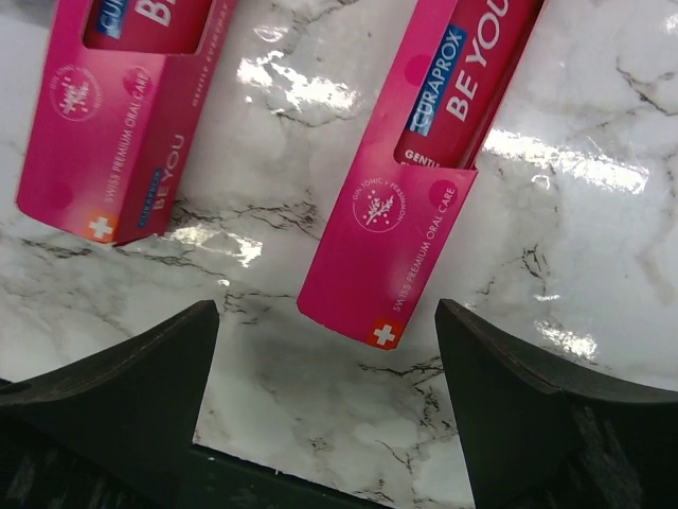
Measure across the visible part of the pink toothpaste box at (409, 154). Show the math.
True span: about 3.5 cm
Endpoints: (363, 135), (473, 180)
Apparent span = sqrt((473 - 363)^2 + (180 - 135)^2) = 119 px
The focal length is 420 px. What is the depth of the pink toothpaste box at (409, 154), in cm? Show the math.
Distance = focal length * true span / apparent span = 420 * 3.5 / 119 = 12.4 cm
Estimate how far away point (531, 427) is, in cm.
7.6
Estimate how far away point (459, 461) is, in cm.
17.7
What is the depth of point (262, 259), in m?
0.167
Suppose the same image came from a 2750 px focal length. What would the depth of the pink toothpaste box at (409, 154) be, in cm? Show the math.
Distance = focal length * true span / apparent span = 2750 * 3.5 / 119 = 80.9 cm
